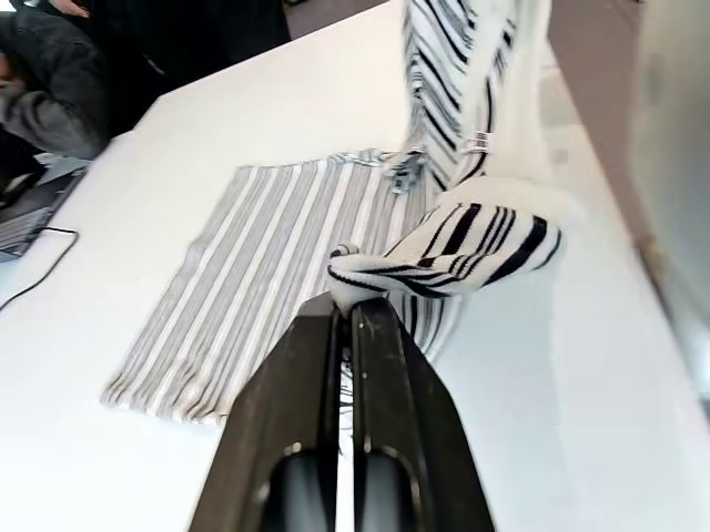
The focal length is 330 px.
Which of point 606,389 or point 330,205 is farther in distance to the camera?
point 330,205

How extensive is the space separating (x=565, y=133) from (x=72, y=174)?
36.16 inches

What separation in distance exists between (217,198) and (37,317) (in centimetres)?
28.7

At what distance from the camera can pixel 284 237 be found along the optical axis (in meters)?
0.353

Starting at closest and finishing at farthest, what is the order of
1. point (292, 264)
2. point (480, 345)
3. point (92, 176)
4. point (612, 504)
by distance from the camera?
1. point (612, 504)
2. point (480, 345)
3. point (292, 264)
4. point (92, 176)

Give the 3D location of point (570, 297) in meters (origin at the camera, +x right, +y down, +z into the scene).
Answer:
(0.136, 0.008, 0.215)

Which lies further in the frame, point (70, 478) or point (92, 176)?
point (92, 176)

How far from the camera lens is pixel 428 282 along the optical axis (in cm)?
8.6

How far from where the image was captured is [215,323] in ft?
1.037

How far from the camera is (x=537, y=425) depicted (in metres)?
0.183

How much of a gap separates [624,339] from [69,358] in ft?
1.650

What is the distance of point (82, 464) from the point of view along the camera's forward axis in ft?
0.911

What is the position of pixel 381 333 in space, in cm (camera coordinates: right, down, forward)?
(0.5, 1.0, 7.1)

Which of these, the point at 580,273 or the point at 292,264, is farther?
the point at 292,264

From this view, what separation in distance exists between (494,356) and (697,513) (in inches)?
4.30

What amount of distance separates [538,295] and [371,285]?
182mm

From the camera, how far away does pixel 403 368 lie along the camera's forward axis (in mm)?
64

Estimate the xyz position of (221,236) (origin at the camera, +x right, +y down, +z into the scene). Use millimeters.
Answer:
(-161, -57, 395)

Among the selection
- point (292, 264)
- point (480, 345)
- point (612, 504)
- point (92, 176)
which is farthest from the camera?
point (92, 176)

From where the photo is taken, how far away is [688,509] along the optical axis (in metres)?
0.144

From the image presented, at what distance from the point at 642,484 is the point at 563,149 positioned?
0.835ft

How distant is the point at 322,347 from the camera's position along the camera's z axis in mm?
68

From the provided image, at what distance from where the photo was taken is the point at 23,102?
663 mm
